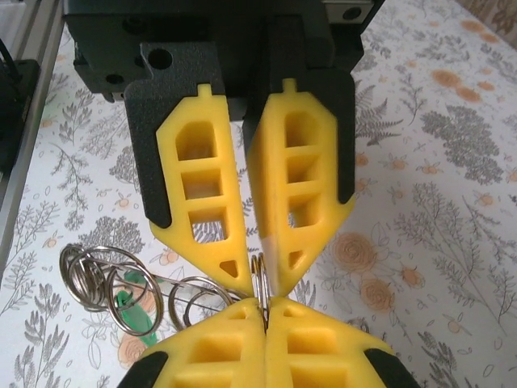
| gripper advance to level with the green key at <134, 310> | 12 cm |
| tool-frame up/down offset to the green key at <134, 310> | down by 12 cm |
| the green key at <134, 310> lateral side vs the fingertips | left |
